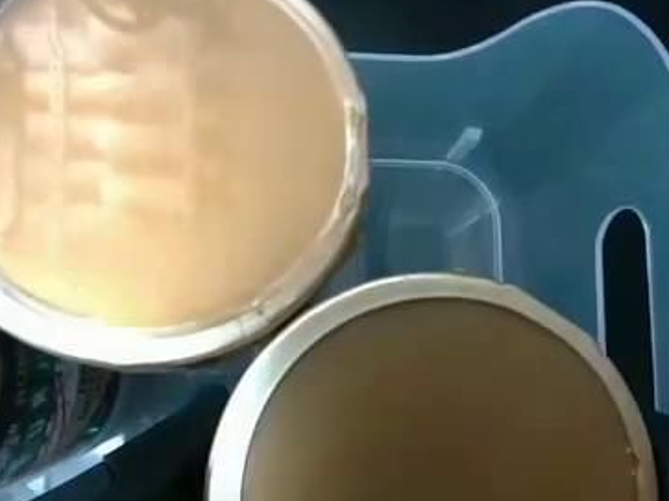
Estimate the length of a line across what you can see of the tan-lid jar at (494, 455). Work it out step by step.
Real size: about 5.7 cm
Opposite edges: (209, 455), (653, 455)
Size in the image = 653 - 209 = 444 px
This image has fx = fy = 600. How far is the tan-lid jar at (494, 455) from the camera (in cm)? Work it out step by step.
Distance from the camera = focal length * real size / size in the image = 600 * 5.7 / 444 = 7.7 cm
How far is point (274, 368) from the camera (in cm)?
7.5
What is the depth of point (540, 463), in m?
0.08
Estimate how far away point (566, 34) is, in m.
0.13
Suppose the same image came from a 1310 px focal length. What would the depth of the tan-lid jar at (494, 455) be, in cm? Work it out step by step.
Distance from the camera = focal length * real size / size in the image = 1310 * 5.7 / 444 = 16.8 cm
